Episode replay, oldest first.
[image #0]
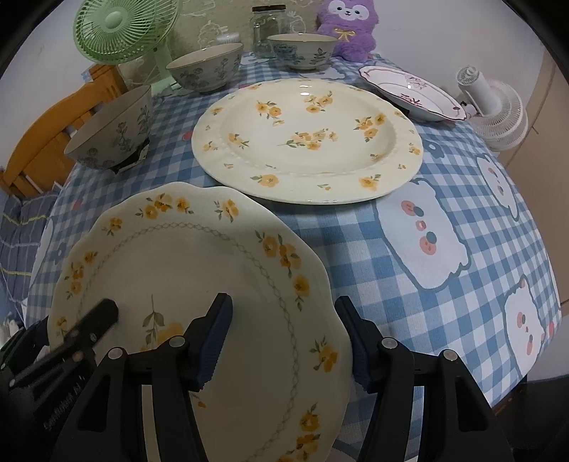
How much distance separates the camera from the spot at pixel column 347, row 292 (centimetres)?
13.1
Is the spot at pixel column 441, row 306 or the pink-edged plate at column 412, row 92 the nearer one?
spot at pixel column 441, row 306
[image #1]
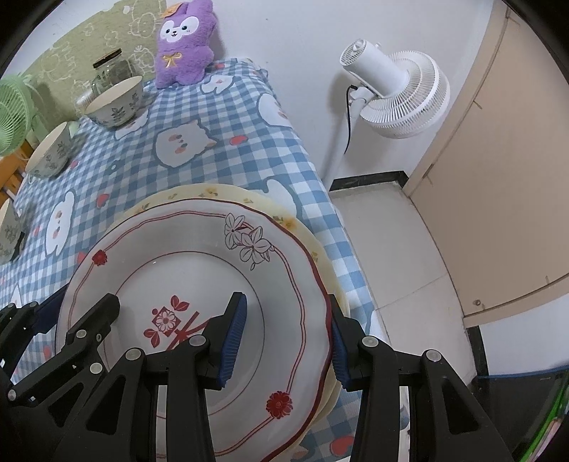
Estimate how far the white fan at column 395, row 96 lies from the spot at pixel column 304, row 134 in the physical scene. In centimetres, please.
39.0
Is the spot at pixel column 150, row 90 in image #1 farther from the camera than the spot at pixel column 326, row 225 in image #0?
yep
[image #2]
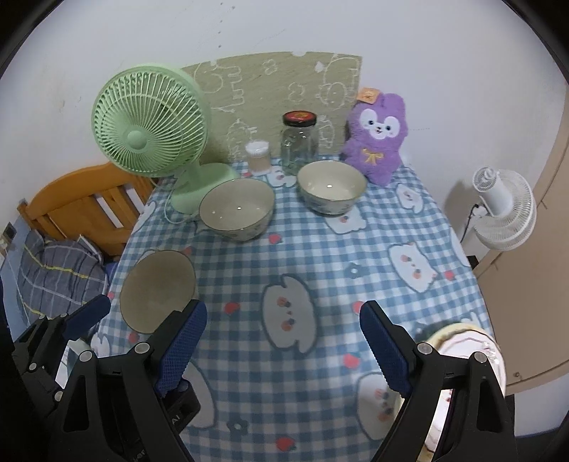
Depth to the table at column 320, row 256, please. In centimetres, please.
35.7
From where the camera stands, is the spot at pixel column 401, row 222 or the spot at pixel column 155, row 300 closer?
spot at pixel column 155, row 300
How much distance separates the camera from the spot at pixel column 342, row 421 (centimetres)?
20.0
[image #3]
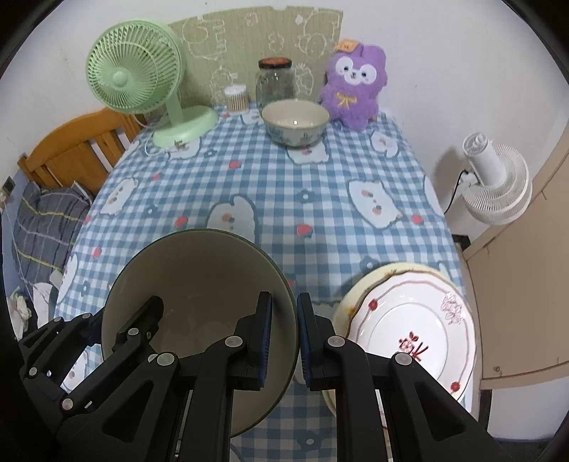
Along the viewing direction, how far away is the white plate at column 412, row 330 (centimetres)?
20.7
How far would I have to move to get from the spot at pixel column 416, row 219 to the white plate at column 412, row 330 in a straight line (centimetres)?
19.1
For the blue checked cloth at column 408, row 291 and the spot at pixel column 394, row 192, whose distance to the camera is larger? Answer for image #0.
spot at pixel column 394, row 192
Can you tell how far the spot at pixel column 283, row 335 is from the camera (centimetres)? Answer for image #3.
11.0
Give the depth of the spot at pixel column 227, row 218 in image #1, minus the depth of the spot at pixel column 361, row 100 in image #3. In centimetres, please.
-23.5
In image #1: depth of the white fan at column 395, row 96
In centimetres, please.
39.4
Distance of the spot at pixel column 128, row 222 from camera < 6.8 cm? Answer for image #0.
nope
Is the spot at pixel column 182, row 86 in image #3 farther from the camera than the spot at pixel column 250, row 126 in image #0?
yep
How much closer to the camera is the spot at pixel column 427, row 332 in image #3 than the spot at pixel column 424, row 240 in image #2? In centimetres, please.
16.1
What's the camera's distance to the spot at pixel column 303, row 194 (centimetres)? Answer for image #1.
21.1
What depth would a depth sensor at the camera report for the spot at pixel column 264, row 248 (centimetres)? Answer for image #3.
29.1
